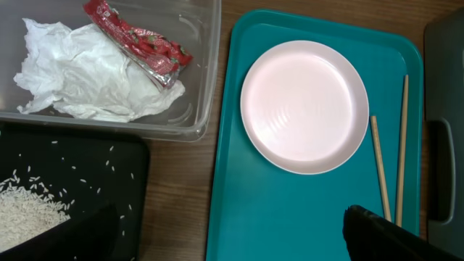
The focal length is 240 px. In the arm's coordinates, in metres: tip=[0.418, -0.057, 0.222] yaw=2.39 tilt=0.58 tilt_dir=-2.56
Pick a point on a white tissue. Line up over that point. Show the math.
White tissue: at (80, 76)
Where the gripper would land: (205, 174)
Gap right in the picture ≈ -0.152 m
Gap up in the picture ≈ 0.116 m
Picture right, in the arm's axes = (cos(yaw), sin(yaw)) = (cos(2.39), sin(2.39)) = (-0.731, 0.683)
Picture up, in the arm's axes = (-sin(yaw), cos(yaw)) = (-0.683, -0.731)
Move = gap right · picture right + gap up · picture up = -0.152 · (-0.731, 0.683) + 0.116 · (-0.683, -0.731) = (0.032, -0.189) m
New position = tip + move = (0.418, -0.057) + (0.032, -0.189) = (0.450, -0.246) m
Distance to move = √(0.032² + (-0.189)²) = 0.192 m
Lined up to begin with (within 0.02 m)? 0.192 ≥ 0.02, so no
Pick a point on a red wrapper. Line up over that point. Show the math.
Red wrapper: at (158, 54)
Where the gripper would land: (205, 174)
Gap right in the picture ≈ -0.062 m
Gap up in the picture ≈ 0.147 m
Picture right, in the arm's axes = (cos(yaw), sin(yaw)) = (cos(2.39), sin(2.39)) = (-0.731, 0.683)
Picture up, in the arm's axes = (-sin(yaw), cos(yaw)) = (-0.683, -0.731)
Move = gap right · picture right + gap up · picture up = -0.062 · (-0.731, 0.683) + 0.147 · (-0.683, -0.731) = (-0.055, -0.150) m
New position = tip + move = (0.418, -0.057) + (-0.055, -0.150) = (0.363, -0.207) m
Distance to move = √((-0.055)² + (-0.150)²) = 0.160 m
Lined up to begin with (within 0.02 m)? 0.160 ≥ 0.02, so no
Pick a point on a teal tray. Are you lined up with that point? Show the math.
Teal tray: at (278, 209)
Where the gripper would land: (205, 174)
Gap right in the picture ≈ 0.102 m
Gap up in the picture ≈ -0.047 m
Picture right, in the arm's axes = (cos(yaw), sin(yaw)) = (cos(2.39), sin(2.39)) = (-0.731, 0.683)
Picture up, in the arm's axes = (-sin(yaw), cos(yaw)) = (-0.683, -0.731)
Move = gap right · picture right + gap up · picture up = 0.102 · (-0.731, 0.683) + (-0.047) · (-0.683, -0.731) = (-0.042, 0.104) m
New position = tip + move = (0.418, -0.057) + (-0.042, 0.104) = (0.376, 0.047) m
Distance to move = √((-0.042)² + 0.104²) = 0.112 m
Lined up (within 0.02 m)? 0.112 ≥ 0.02, so no
